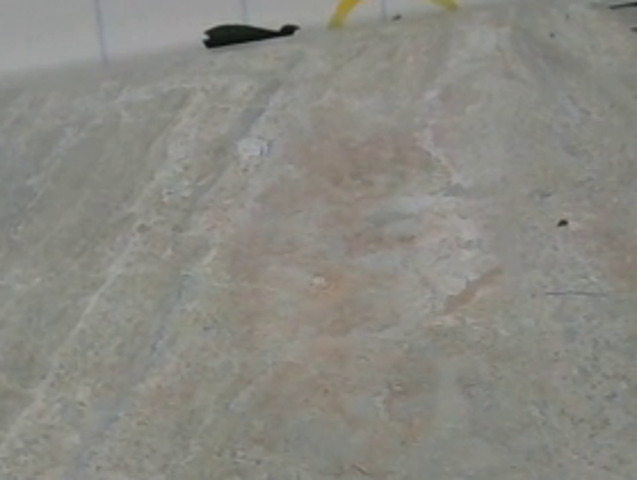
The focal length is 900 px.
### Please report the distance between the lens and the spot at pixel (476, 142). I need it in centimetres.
35.5 centimetres

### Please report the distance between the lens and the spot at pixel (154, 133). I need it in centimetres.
38.7 centimetres

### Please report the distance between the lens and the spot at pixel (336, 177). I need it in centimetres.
34.8 centimetres

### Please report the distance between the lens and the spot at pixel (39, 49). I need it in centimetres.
47.8 centimetres

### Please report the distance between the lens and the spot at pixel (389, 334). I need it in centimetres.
27.6 centimetres

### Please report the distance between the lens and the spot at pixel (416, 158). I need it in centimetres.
35.0 centimetres

